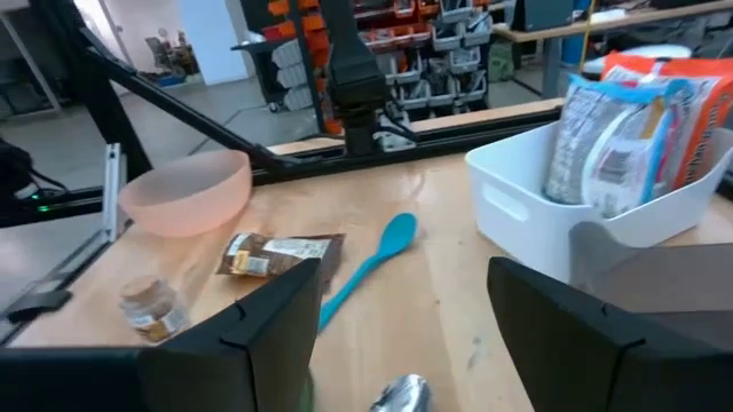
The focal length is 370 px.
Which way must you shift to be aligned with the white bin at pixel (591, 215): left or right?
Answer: For alignment with the white bin at pixel (591, 215), the direction of travel is right.
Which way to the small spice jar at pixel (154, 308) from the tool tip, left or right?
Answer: Aligning the TCP with the small spice jar at pixel (154, 308) requires a shift to the left.
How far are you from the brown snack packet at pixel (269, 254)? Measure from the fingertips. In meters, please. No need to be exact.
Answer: Measured at the fingertips, my distance to the brown snack packet at pixel (269, 254) is 0.29 meters.
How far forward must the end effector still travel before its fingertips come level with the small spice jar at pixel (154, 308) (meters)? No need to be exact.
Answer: Depth-wise, along the approach, the small spice jar at pixel (154, 308) lies in front of the fingers by 0.16 meters.
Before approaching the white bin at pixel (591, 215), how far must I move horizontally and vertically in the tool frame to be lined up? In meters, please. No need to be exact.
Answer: The sideways and vertical offset from the gripper's axis to the white bin at pixel (591, 215) is 0.15 meters to the right and 0.04 meters down.
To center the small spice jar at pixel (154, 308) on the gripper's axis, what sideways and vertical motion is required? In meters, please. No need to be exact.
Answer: To center the small spice jar at pixel (154, 308) on the tool axis, the gripper moves 0.19 meters to the left and 0.13 meters down.
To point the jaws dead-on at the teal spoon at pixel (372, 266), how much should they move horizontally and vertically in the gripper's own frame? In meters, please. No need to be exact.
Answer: To center the teal spoon at pixel (372, 266) on the tool axis, the gripper moves 0.01 meters to the left and 0.13 meters down.
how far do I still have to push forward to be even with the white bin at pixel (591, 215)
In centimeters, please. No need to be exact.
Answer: The forward distance from the fingertips along the approach axis to the white bin at pixel (591, 215) is 14 centimeters.
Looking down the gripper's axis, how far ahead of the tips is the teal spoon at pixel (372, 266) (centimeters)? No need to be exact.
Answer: The fingertips would come level with the teal spoon at pixel (372, 266) after a forward move of 23 centimeters.
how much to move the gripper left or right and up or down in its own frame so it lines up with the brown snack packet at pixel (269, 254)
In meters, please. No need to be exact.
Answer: The in-plane displacement from the gripper axis to the brown snack packet at pixel (269, 254) amounts to 0.11 meters to the left and 0.12 meters down.
